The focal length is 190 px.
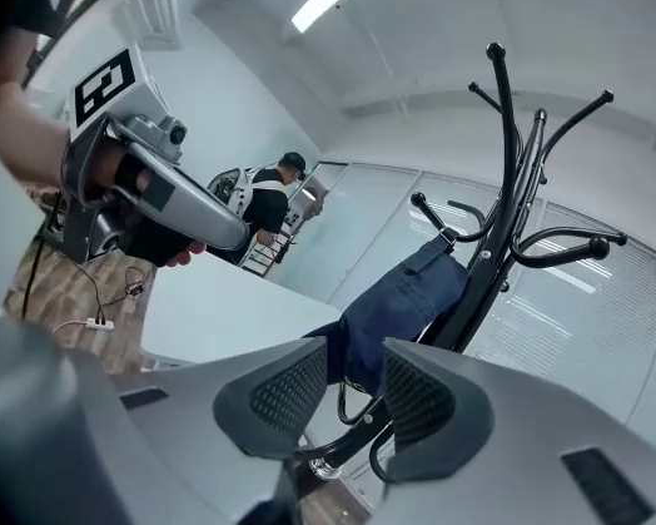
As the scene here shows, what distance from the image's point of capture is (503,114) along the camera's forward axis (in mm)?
118

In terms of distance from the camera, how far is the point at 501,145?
996mm

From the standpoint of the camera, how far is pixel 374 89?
6.116 feet

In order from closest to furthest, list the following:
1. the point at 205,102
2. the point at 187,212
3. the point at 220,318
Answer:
the point at 187,212, the point at 220,318, the point at 205,102

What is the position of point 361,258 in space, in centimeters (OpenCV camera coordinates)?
(27.1, -3.0, 153.9)

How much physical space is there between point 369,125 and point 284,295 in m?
2.612

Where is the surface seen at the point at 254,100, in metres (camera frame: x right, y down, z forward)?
(-1.034, -2.078, 1.976)

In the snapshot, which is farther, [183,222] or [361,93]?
[361,93]

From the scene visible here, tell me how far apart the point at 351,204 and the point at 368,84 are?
5.706ft

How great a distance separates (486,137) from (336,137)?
2313 mm

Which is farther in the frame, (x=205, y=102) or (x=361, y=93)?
(x=361, y=93)

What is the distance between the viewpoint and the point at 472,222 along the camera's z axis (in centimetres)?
102.1

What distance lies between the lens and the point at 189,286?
0.501m

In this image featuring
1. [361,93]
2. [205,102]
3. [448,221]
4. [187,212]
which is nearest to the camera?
[187,212]

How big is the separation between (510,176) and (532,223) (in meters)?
1.163

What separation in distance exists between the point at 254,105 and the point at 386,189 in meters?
2.086

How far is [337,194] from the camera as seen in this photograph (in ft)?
6.897

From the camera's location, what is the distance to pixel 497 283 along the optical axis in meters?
0.169

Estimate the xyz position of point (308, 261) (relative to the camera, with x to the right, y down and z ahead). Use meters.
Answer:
(-0.201, -0.012, 1.963)

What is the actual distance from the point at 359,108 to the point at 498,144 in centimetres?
211.7

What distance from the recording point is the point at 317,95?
2.295m

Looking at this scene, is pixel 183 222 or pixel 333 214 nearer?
pixel 183 222

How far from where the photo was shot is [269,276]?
7.659ft
